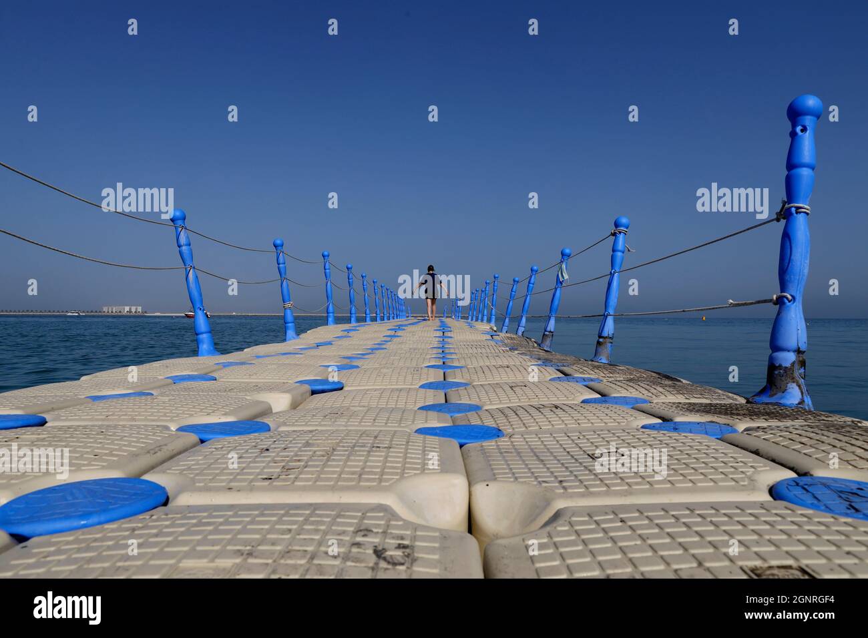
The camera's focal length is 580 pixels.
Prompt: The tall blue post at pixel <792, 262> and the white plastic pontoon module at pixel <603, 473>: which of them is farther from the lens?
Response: tall blue post

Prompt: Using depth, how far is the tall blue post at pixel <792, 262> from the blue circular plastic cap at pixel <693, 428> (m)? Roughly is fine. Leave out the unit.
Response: 0.7

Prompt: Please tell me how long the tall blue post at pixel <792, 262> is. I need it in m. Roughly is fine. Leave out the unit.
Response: 0.8

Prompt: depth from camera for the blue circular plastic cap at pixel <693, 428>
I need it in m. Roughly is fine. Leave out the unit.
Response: 1.2

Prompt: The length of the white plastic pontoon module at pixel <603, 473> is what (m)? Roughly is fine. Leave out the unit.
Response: 0.5

